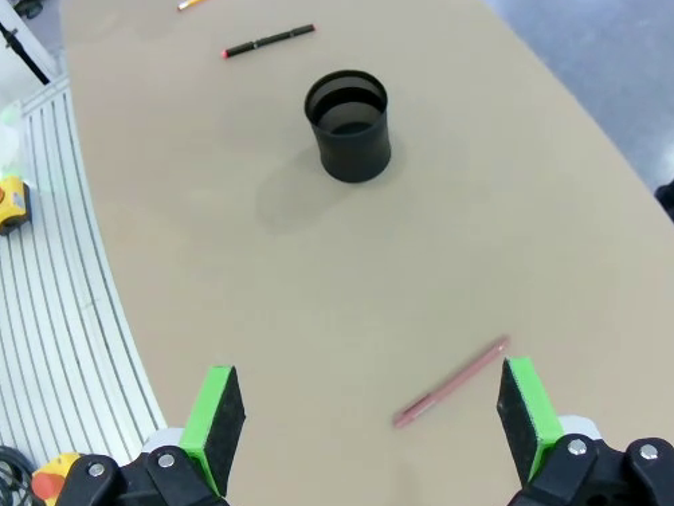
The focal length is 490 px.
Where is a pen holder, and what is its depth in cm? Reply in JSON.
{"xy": [345, 104], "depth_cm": 53.0}
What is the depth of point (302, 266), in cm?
51.5
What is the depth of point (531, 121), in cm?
55.5
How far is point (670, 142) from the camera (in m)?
1.569
